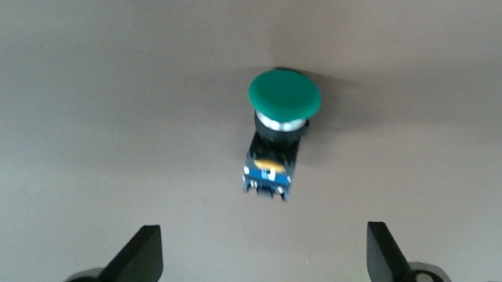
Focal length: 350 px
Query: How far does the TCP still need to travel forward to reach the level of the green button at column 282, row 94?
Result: 0.031 m.
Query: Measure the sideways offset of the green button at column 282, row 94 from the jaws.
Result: Right: 0.007 m.
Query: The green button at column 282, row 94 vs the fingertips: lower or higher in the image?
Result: Higher.
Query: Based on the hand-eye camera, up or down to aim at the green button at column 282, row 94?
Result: Up.
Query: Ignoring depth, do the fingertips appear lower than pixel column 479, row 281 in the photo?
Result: No.
